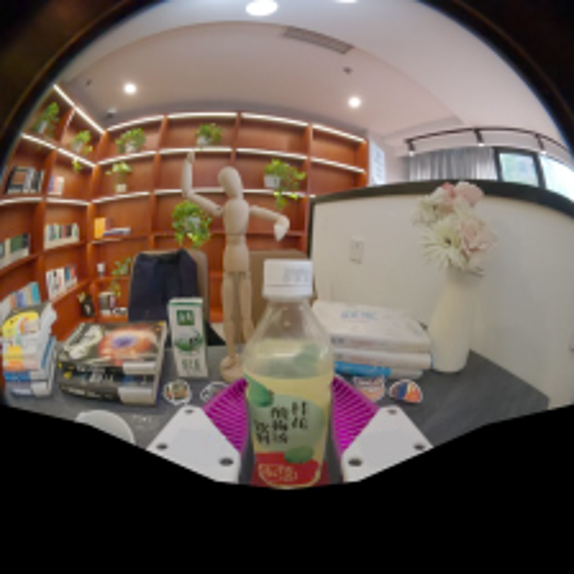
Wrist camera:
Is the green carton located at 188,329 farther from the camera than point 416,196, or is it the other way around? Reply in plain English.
That's point 416,196.
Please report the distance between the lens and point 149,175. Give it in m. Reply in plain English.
1.829 meters.
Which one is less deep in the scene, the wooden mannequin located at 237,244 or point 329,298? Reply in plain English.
The closer one is the wooden mannequin located at 237,244.
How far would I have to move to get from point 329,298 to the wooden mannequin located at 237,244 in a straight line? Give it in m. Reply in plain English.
Approximately 0.869 meters.
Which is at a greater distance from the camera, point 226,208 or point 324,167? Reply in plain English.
That's point 324,167.
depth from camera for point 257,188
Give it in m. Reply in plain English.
Looks like 2.222 meters.
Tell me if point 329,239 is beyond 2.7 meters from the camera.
nope
